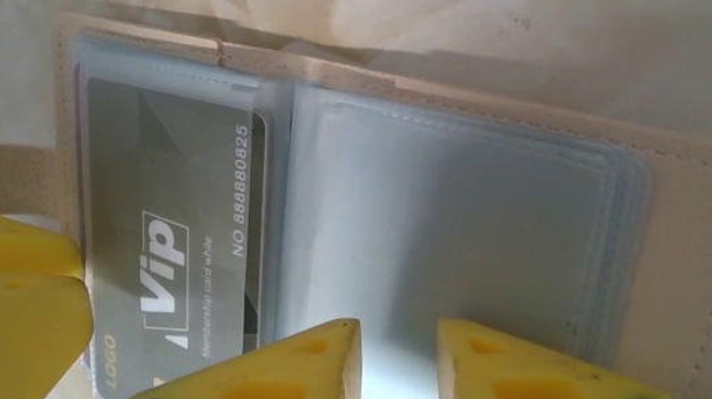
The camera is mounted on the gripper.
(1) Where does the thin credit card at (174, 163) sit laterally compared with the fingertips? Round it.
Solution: Left: 5cm
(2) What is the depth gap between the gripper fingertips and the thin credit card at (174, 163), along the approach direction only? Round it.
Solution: 4cm
